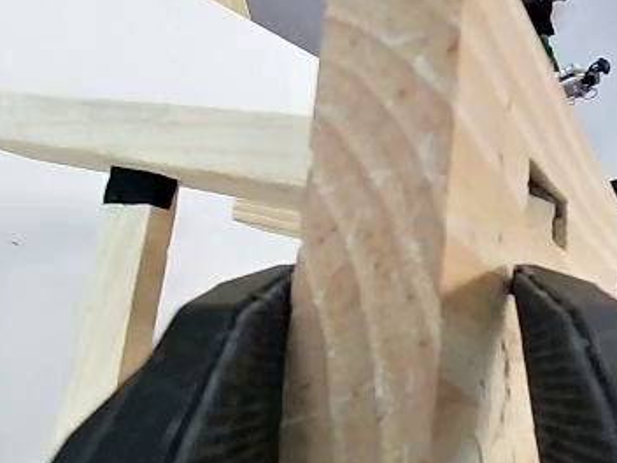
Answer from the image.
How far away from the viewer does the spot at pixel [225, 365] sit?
0.067 m
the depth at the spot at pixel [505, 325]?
0.095 m
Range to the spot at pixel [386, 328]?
0.079 m
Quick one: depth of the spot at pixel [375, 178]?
0.084 m
